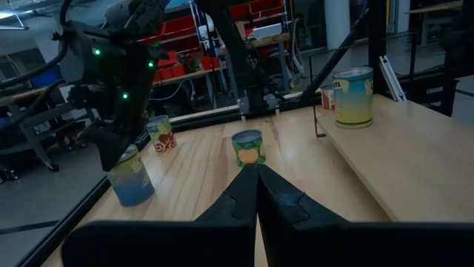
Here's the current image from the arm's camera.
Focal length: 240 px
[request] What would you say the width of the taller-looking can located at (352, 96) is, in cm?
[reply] approximately 6.7 cm
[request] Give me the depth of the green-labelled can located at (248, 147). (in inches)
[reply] approximately 18.5 in
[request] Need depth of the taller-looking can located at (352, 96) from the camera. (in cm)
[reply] approximately 42.8 cm
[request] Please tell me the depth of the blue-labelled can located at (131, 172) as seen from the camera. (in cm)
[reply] approximately 42.3 cm
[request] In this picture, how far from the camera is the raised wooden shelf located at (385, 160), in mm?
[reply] approximately 339 mm
